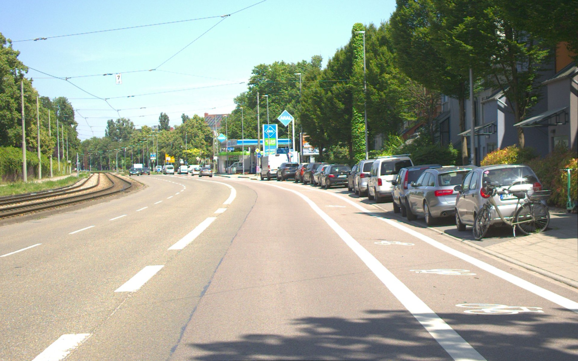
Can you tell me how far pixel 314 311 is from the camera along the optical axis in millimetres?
10614

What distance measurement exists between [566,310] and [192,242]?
943 centimetres

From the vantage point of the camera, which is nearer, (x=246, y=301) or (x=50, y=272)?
(x=246, y=301)

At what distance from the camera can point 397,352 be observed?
331 inches

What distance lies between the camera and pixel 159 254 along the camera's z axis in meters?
17.2

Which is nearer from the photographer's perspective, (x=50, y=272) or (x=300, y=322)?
(x=300, y=322)

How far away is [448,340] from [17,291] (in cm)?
587

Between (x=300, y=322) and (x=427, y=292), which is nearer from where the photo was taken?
(x=300, y=322)

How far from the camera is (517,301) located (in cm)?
1175

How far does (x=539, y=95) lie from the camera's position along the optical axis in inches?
1577

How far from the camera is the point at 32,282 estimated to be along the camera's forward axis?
1348cm

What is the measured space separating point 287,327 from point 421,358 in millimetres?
1797

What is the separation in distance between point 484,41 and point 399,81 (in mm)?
19510

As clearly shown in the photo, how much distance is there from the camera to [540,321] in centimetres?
1018

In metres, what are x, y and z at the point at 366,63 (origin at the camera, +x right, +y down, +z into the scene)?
(5.37, -7.62, 69.61)

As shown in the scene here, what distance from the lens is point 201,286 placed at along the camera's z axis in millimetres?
12627

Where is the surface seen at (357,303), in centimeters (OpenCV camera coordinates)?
(78, 139, 1144)

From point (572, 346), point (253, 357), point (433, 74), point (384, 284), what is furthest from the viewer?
point (433, 74)

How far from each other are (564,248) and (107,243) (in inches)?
337

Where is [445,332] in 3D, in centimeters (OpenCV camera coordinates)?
(145, 141, 944)

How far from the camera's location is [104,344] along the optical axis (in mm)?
8678

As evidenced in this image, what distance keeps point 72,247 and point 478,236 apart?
8.69 metres

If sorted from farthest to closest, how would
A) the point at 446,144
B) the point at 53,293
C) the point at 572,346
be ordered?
the point at 446,144 → the point at 53,293 → the point at 572,346
